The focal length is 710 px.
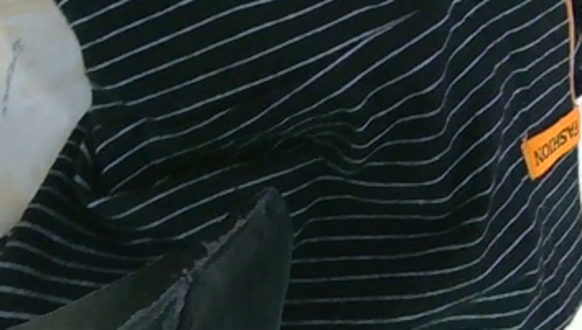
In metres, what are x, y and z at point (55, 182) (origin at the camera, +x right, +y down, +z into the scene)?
(-0.055, 0.004, 0.188)

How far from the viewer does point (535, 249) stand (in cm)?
17.8

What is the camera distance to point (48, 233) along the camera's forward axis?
181mm

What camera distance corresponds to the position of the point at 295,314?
0.560 ft

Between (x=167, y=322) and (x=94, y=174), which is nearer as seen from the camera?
(x=167, y=322)

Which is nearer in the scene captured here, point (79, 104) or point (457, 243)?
point (457, 243)

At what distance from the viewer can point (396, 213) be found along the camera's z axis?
175 millimetres

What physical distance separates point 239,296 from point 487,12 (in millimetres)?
97

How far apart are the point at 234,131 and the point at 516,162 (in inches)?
2.76

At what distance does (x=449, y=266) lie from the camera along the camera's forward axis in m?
0.172

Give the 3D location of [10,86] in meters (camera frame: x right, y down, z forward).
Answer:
(-0.066, -0.020, 0.190)

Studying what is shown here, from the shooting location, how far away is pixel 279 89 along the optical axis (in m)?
0.169

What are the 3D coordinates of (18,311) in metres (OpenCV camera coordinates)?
(-0.058, 0.032, 0.175)

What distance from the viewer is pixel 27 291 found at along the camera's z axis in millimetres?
176

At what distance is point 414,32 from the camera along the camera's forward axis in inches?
6.57

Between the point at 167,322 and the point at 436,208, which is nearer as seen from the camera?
the point at 167,322

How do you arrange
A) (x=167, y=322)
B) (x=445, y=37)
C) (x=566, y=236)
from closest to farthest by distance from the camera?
(x=167, y=322), (x=445, y=37), (x=566, y=236)

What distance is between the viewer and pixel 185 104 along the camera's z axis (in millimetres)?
170

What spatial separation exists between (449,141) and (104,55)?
8.1 centimetres

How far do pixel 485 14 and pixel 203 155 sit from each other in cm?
7.6

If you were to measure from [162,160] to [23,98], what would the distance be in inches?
1.66

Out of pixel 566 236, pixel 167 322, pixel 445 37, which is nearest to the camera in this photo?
pixel 167 322
